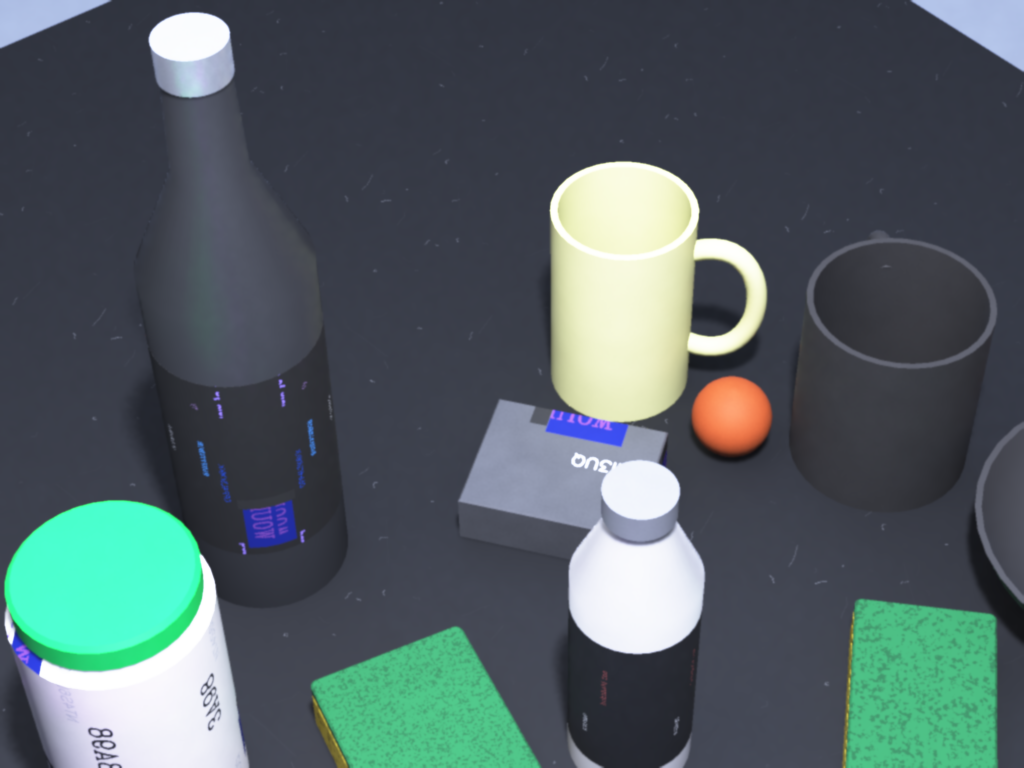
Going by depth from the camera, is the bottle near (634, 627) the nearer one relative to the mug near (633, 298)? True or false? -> True
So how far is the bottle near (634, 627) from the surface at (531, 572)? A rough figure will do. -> 7 in or so.
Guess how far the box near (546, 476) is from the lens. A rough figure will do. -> Roughly 38 in.
